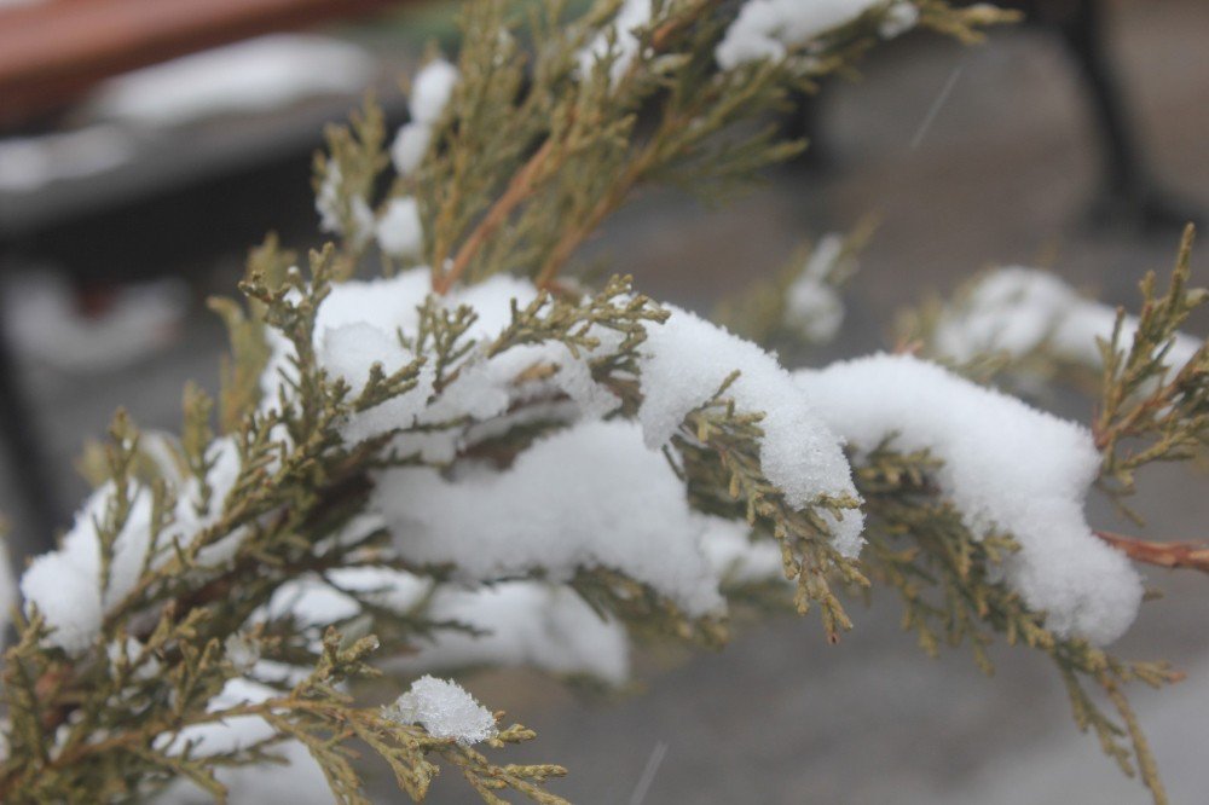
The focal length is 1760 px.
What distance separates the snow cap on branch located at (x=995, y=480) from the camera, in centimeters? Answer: I'd estimate 39.8 centimeters.
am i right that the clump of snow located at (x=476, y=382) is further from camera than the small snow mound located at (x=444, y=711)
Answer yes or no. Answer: Yes.
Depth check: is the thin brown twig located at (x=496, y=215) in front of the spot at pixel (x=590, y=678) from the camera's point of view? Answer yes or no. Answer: Yes.
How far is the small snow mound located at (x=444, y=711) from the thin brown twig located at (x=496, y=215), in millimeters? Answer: Around 146 millimeters, point to point.
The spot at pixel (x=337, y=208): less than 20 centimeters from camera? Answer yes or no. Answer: No.
